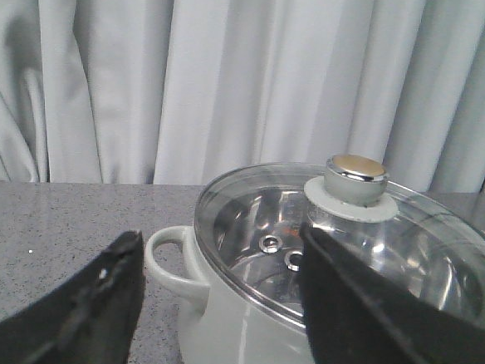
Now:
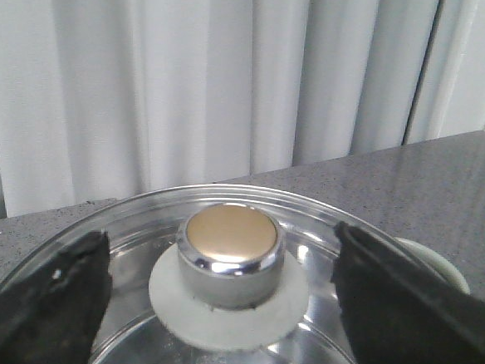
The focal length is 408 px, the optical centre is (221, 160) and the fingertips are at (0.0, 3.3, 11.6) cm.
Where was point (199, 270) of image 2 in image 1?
[342, 176]
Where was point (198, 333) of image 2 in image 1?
[335, 209]
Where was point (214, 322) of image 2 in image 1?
[344, 207]
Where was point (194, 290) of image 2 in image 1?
[332, 194]
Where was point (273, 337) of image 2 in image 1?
[377, 218]
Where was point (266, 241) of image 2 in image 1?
[377, 170]
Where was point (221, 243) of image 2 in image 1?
[353, 167]
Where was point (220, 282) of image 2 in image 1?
[352, 183]
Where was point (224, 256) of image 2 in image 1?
[355, 172]
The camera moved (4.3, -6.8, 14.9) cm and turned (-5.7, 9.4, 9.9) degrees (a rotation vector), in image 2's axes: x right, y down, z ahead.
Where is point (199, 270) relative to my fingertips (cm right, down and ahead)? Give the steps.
Same point in image 1: (342, 176)
Lens distortion: small
Corrected for the turn = (342, 176) rotated by (5.7, -9.4, -9.9) degrees = (270, 121)
Parallax in y = 121 - 270 = -149 px
Pixels from centre = 121 - 160 = -39 px
Depth = (focal length × move down - pixels from centre × move ahead) / parallax = (408 × (-6.8) - (-39) × 14.9) / (-149) = (-2774.4 - (-581.1)) / (-149) = -2193.3 / (-149) = 14.7 cm
Right of the camera = (x - centre x) × depth / focal length = (199 - 221) × 14.7 / 408 = -0.8 cm
Down from the camera = (y - centre y) × depth / focal length = (270 - 160) × 14.7 / 408 = 4.0 cm
Offset = (right, down, depth) - fingertips = (-0.8, 4.0, 14.7) - (0.0, 3.3, 11.6) = (-0.8, 0.7, 3.1) cm
Between the fingers? no
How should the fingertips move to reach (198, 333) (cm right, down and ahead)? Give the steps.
Same point in image 1: (335, 209)
Lens distortion: small
Corrected for the turn = (335, 209) rotated by (5.7, -9.4, -9.9) degrees = (268, 153)
Parallax in y = 153 - 333 = -180 px
Pixels from centre = 153 - 160 = -7 px
Depth = (focal length × move down - pixels from centre × move ahead) / parallax = (408 × (-6.8) - (-7) × 14.9) / (-180) = (-2774.4 - (-104.3)) / (-180) = -2670.1 / (-180) = 14.8 cm
Right of the camera = (x - centre x) × depth / focal length = (198 - 221) × 14.8 / 408 = -0.8 cm
Down from the camera = (y - centre y) × depth / focal length = (333 - 160) × 14.8 / 408 = 6.3 cm
Offset = (right, down, depth) - fingertips = (-0.8, 6.3, 14.8) - (0.0, 3.3, 11.6) = (-0.8, 3.0, 3.2) cm
Between the fingers? no
